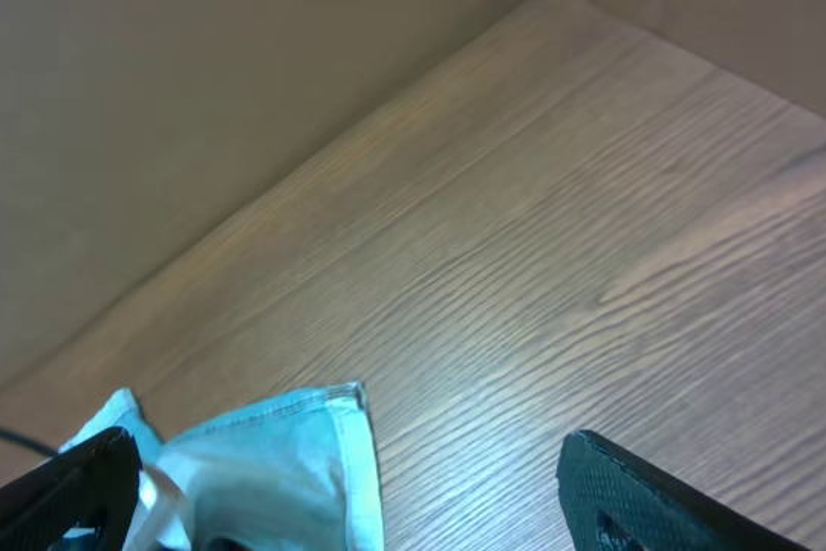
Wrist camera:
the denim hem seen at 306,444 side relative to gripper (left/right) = Left.
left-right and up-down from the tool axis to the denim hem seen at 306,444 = Left: 4cm, then down: 29cm.
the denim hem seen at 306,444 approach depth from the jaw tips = 30cm.
